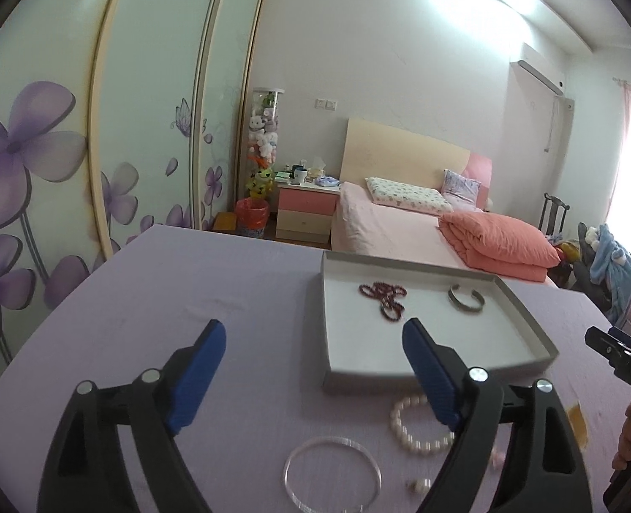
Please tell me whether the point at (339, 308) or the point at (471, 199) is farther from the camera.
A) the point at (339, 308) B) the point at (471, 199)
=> B
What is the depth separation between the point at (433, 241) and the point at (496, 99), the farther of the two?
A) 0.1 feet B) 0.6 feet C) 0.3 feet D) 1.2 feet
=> D
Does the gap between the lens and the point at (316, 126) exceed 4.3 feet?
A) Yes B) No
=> A
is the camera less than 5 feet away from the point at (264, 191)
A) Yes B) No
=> B
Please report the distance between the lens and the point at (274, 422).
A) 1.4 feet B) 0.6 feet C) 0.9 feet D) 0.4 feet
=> B
